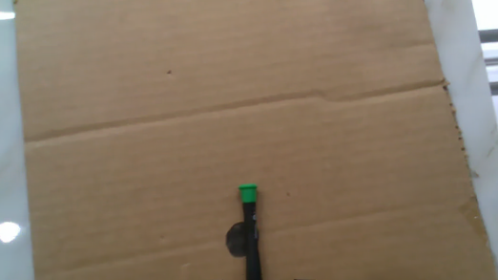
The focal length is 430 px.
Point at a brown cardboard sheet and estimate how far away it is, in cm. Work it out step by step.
Location: (194, 96)
Opposite edges: (28, 172), (467, 172)
Span in pixels = 467 - 28 = 439 px
Physical span: about 29.1 cm
Depth = focal length * physical span / span in pixels = 430 * 29.1 / 439 = 28.5 cm
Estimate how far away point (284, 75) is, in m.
0.298
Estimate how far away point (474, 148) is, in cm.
29.5
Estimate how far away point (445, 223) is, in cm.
28.1
